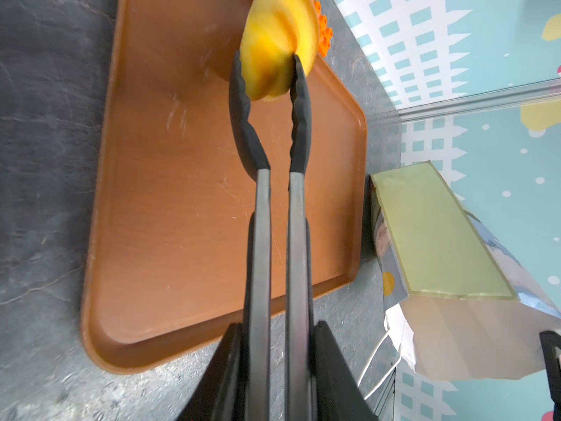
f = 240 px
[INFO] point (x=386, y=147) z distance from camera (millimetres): 575
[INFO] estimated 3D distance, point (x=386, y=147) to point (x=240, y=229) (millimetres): 502
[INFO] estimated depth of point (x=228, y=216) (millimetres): 188
